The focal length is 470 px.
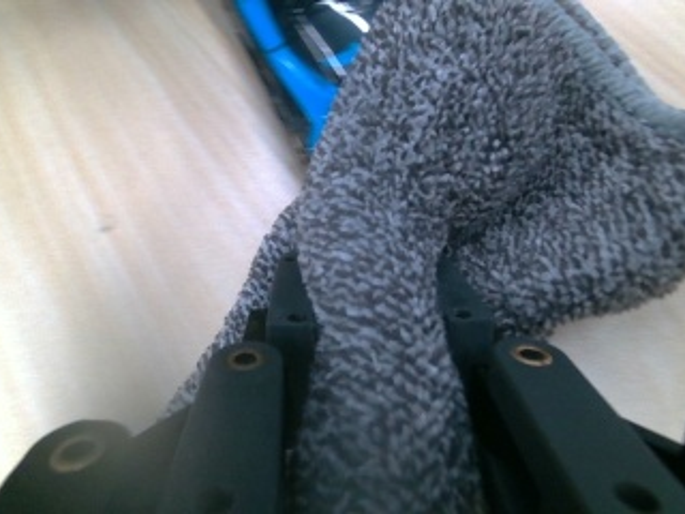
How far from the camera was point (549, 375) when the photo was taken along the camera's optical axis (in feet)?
0.217

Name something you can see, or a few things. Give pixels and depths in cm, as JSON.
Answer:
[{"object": "grey terry cloth", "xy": [508, 161], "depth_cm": 9.4}]

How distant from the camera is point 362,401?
6.7cm

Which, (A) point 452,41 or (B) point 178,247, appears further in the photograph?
(B) point 178,247

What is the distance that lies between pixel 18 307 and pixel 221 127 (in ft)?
0.272

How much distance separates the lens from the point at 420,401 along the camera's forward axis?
0.220 feet

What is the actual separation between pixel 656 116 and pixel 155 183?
0.130 meters

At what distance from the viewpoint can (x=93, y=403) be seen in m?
0.122

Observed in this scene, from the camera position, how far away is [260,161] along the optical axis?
0.476 ft

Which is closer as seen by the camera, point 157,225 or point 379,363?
point 379,363

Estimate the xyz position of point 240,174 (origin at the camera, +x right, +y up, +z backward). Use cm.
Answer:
(-3.2, 2.6, -14.4)

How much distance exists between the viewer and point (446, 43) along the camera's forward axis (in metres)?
0.087

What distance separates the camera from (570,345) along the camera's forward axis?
0.119 m

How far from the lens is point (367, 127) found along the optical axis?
88mm

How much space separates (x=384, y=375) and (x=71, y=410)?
9.8cm

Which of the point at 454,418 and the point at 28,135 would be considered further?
the point at 28,135

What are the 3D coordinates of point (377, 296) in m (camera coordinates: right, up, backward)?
(0.006, -0.006, -0.075)
